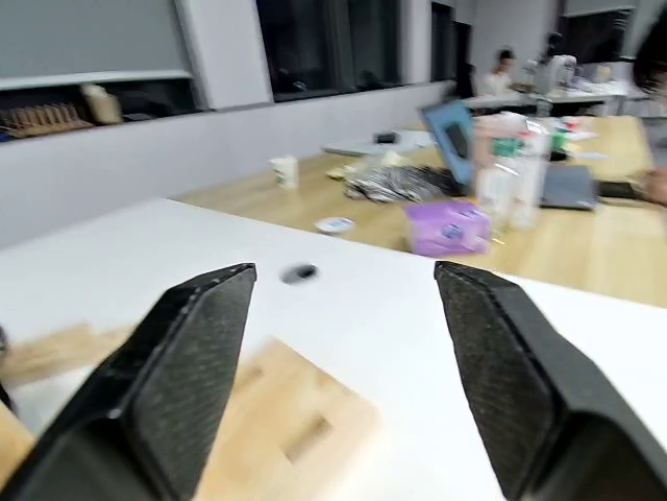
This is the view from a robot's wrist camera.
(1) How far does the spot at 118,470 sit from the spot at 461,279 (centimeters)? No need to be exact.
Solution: roughly 8 centimeters
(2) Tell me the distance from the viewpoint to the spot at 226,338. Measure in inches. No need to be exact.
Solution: roughly 3 inches
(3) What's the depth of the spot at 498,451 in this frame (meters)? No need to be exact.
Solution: roughly 0.07 meters
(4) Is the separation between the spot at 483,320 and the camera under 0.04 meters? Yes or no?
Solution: no
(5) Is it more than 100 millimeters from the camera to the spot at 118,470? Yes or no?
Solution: no
